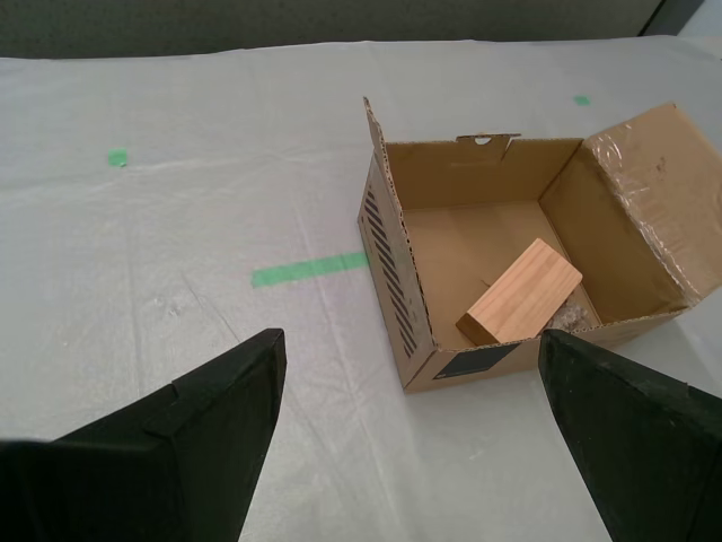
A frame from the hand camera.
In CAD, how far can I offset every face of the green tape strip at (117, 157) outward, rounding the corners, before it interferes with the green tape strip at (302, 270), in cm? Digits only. 19.3
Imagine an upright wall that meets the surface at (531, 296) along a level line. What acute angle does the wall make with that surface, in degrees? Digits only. 85
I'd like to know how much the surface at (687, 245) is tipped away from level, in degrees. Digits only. 54
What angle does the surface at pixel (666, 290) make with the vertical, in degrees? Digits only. 0
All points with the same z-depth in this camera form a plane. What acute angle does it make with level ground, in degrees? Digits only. 32
